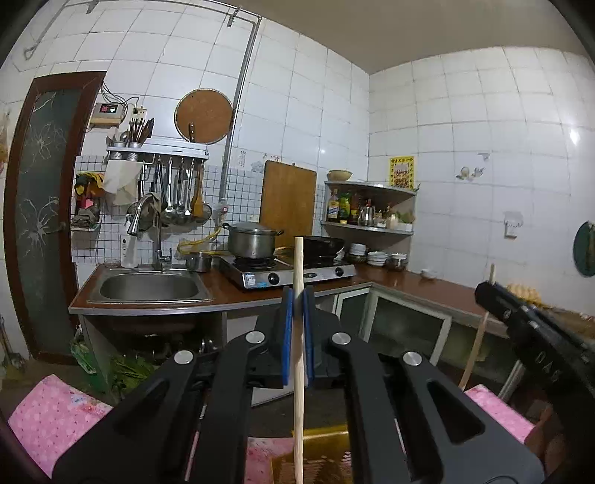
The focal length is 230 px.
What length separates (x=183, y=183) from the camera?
113.3cm

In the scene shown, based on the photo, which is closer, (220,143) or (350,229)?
(220,143)

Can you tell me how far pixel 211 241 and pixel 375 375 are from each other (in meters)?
1.367

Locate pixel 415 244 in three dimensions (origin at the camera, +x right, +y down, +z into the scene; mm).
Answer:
(956, 57, 1686)

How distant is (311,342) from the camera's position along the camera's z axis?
78mm

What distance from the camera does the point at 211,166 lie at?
1.259 m

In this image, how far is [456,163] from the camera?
137.5 cm

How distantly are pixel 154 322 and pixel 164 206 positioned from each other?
1.840 ft

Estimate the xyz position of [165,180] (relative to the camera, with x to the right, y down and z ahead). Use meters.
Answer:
(-0.702, -0.301, 1.055)

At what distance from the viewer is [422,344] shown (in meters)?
1.057

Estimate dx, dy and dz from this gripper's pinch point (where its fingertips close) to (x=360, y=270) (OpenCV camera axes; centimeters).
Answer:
(46.0, 20.7, 147.7)

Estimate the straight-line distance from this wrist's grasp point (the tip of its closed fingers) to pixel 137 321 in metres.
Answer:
0.883

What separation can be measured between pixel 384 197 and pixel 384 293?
0.864m

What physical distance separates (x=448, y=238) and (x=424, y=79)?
1460 millimetres

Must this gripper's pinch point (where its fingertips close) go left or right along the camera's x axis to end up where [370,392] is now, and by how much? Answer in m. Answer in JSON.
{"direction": "right", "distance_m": 0.020}

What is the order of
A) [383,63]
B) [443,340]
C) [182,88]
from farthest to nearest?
[383,63] → [182,88] → [443,340]

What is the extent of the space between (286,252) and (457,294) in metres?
1.171

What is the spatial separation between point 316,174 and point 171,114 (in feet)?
3.731

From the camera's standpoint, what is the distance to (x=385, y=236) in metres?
1.897

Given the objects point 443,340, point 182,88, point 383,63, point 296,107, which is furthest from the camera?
point 383,63

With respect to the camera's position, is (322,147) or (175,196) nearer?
(175,196)

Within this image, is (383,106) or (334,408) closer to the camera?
(334,408)

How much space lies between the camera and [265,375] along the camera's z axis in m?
0.063

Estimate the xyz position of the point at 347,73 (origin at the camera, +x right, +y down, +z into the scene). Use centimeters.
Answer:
(49.1, -160.5, 180.9)

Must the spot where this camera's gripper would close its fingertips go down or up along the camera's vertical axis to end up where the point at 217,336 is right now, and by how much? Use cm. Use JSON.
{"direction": "down", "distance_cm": 38.0}

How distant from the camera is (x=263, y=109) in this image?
1.401 metres

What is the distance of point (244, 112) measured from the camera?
132.5 centimetres
